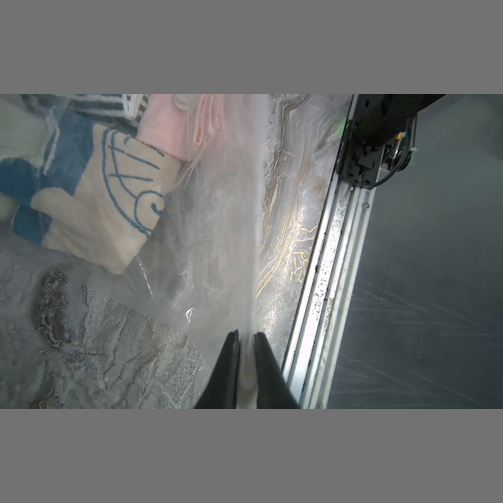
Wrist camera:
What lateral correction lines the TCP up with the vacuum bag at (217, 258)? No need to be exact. left by 5 cm
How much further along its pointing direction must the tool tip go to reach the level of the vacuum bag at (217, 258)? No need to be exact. 19 cm
